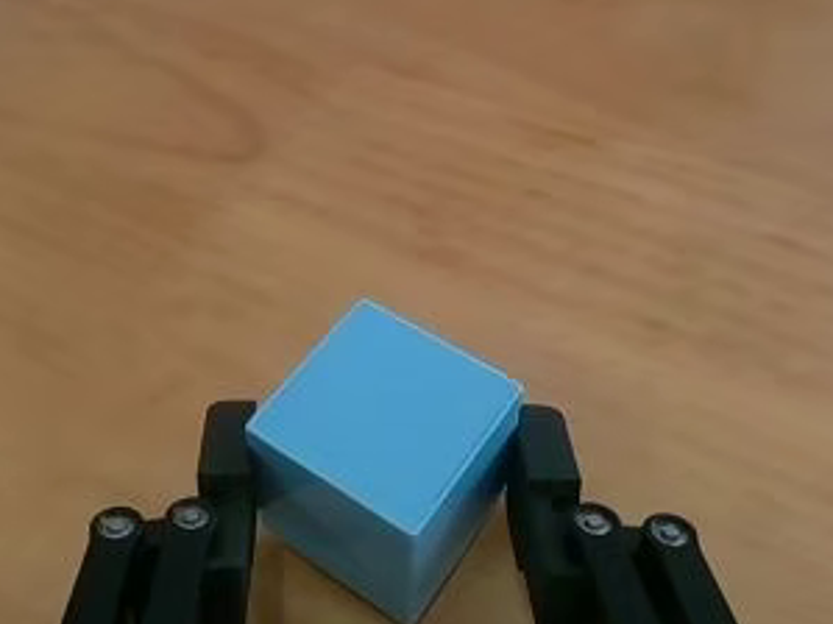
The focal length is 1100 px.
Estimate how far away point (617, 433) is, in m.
0.19
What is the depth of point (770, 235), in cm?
21.0
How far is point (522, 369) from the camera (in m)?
0.20
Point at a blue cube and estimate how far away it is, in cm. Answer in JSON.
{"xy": [380, 441], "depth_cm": 15.6}
